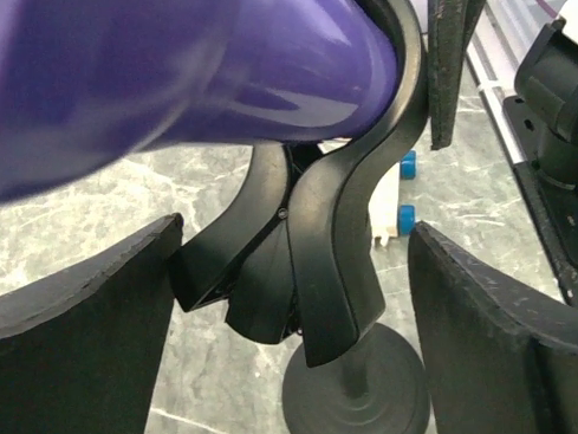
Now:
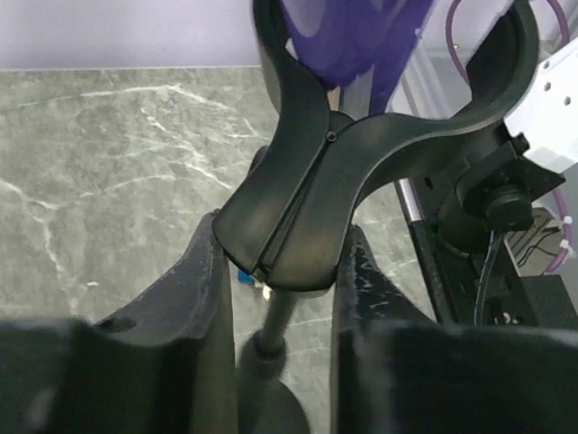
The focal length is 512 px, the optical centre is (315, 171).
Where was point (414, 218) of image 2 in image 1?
[516, 160]
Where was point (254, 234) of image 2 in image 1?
moved
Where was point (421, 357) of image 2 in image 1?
on the gripper
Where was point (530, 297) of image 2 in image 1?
out of view
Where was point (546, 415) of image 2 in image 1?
on the gripper
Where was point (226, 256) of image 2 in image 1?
on the gripper
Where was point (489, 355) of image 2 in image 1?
on the gripper
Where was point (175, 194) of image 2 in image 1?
hidden
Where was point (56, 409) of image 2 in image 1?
on the gripper
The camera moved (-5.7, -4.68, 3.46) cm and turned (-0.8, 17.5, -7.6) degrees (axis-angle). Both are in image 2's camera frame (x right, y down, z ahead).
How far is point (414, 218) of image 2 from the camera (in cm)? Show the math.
In image 1: (516, 160)
Lens distortion: small
With the camera's turn undone = (516, 160) rotated by (0.8, -17.5, 7.6) degrees = (351, 169)
Disparity in x = 351 - 414 = -63 px
Pixels from centre = 351 - 315 = 36 px
Depth = (focal length × move right - pixels from centre × move ahead) / disparity = (512 × (-5.7) - 36 × 3.46) / (-63) = (-2918.4 - 124.56) / (-63) = -3042.96 / (-63) = 48.3 cm
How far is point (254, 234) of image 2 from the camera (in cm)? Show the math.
In image 1: it moved, so can't triangulate
Depth by eye ≈ 10.3 cm
